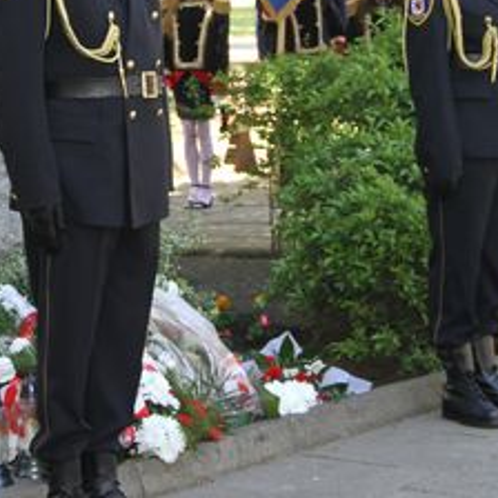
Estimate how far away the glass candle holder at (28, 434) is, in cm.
612.5
